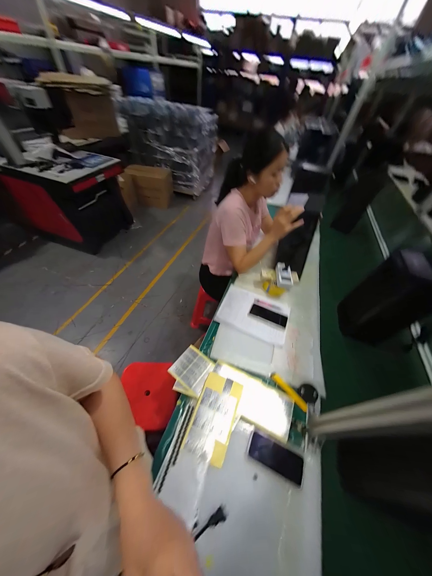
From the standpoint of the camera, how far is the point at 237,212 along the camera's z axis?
32.57 inches

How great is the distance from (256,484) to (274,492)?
0.048 meters

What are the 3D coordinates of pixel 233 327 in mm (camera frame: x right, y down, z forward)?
(71, 163, 764)

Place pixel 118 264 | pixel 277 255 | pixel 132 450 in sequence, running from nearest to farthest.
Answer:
pixel 132 450 < pixel 277 255 < pixel 118 264

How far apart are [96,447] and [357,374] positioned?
95.3 centimetres

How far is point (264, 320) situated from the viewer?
78.8cm

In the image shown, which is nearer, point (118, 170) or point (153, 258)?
point (118, 170)

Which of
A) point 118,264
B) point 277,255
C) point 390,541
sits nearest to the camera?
point 390,541

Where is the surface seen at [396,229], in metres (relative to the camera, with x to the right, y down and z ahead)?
(1.416, -0.460, 1.458)

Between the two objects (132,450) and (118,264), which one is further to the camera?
(118,264)

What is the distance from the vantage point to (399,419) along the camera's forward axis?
0.990 feet

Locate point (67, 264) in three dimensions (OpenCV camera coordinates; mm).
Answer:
(-1516, -236, 1900)

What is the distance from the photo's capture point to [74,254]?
6.494 feet

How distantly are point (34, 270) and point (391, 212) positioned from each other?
3034mm

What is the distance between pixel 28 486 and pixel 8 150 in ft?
7.774

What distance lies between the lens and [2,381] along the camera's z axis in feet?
0.489

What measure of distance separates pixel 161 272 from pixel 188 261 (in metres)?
0.319

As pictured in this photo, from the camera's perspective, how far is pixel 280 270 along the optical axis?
2.761 feet

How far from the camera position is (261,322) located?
0.783 m

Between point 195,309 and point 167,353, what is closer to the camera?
point 167,353

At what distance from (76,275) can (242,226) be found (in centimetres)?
181.6

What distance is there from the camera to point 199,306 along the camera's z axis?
5.165 feet

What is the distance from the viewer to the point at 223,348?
0.707m
